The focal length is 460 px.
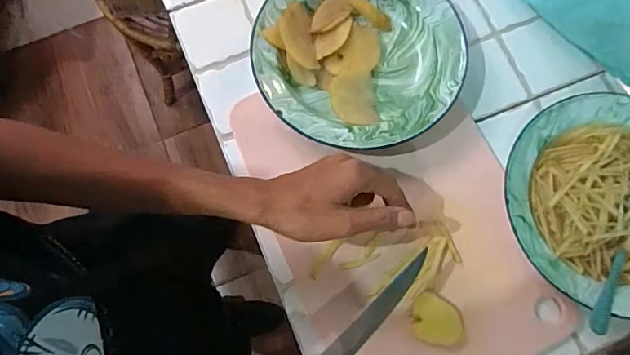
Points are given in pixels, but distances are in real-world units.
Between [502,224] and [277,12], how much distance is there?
1.040ft

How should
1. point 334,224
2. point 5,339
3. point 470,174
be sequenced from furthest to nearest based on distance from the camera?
point 470,174 > point 334,224 > point 5,339

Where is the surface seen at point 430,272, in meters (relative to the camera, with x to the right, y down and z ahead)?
(0.110, 0.091, 0.451)

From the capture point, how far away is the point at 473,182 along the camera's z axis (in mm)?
483

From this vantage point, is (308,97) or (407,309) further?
(308,97)

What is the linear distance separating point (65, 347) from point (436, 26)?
0.450 metres

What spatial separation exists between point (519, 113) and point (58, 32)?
1.577 metres

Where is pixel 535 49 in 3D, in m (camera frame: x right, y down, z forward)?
(0.243, -0.142, 0.532)

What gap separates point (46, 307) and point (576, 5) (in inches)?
20.10

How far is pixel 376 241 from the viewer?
45.9cm

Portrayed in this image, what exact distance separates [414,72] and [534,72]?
13.5cm

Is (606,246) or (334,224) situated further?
(606,246)

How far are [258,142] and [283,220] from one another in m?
0.150

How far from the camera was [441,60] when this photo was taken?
489 mm

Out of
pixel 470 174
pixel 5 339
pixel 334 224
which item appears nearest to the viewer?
pixel 5 339

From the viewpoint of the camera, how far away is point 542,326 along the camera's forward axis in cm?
45.5

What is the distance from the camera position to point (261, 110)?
49.1cm

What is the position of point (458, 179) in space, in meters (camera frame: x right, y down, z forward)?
(0.145, 0.003, 0.483)

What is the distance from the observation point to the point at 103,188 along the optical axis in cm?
35.7

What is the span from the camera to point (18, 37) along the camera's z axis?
1.540 meters

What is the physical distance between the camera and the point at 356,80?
0.492 meters

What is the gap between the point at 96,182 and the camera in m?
0.352

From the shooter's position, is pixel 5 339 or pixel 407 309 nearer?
pixel 5 339
